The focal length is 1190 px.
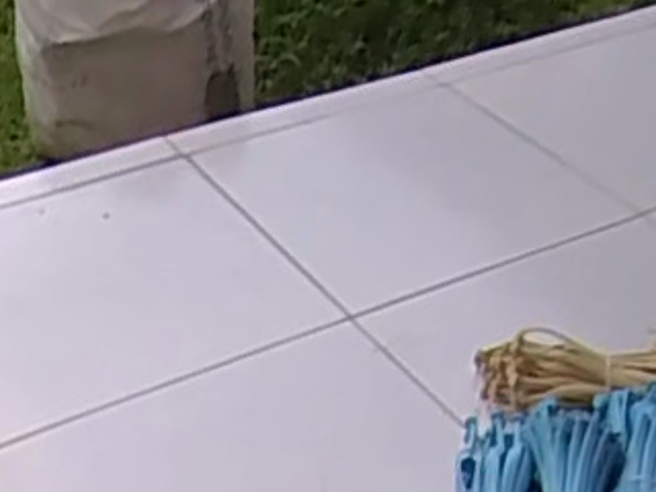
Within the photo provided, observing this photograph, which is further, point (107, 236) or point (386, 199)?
point (386, 199)

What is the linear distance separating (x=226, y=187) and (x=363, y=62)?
31.05 inches

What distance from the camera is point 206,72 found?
170.7 centimetres

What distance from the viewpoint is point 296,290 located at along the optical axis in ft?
4.16

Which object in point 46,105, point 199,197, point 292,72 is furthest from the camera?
point 292,72

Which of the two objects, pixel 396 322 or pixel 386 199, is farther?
pixel 386 199

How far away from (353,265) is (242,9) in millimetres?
404

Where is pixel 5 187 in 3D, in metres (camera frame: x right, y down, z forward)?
(-0.366, -0.066, 1.353)

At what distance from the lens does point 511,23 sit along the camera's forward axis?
2.28m

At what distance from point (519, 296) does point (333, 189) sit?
0.32 m

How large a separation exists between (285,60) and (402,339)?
95.5 centimetres

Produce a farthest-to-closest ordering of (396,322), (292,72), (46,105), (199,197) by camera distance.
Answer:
(292,72), (46,105), (199,197), (396,322)

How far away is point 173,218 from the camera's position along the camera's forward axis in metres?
1.32

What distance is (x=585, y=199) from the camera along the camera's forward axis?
64.07 inches

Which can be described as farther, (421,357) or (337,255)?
(337,255)

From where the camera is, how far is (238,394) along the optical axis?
3.566 feet

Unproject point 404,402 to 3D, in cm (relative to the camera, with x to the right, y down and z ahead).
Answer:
(7.0, 14.3, 107.9)

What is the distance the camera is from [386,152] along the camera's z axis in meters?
1.50

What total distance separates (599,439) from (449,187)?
0.65 m

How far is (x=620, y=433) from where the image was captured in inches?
37.39

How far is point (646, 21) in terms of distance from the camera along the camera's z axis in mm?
1675

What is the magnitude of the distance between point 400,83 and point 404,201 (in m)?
0.15

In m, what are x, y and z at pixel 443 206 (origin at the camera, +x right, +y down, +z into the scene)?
(0.150, -0.051, 1.552)
